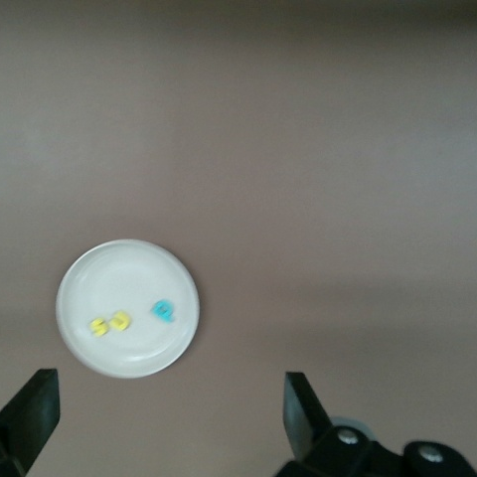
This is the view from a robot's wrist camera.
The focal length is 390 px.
### Which way to the beige plate at (x=128, y=308) from the tool tip, left or right?
Left.

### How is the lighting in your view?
Dim and somewhat uneven

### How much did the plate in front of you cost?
I can't tell the plate's price from the photo.

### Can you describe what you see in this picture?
A round white plate holding two small yellow pieces and one blue piece sits on a plain brownish surface, with dark gripper fingers at the bottom edge.

### Along the direction of approach, how far does the beige plate at (x=128, y=308) lie ahead of the tips? A rough figure will do.
Around 39 centimeters.

